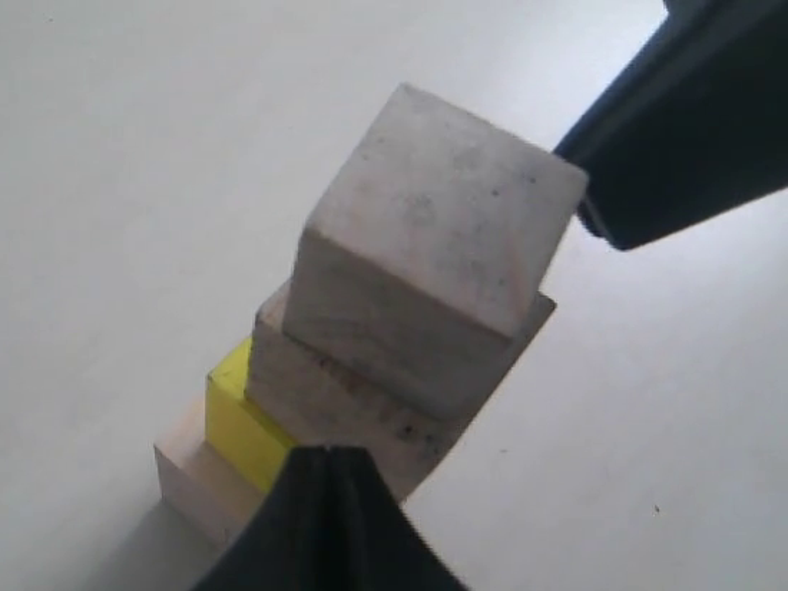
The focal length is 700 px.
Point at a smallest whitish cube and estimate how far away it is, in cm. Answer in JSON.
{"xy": [430, 240], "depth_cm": 11.5}
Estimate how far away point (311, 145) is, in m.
0.418
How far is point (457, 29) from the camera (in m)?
0.489
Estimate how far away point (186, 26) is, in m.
0.451
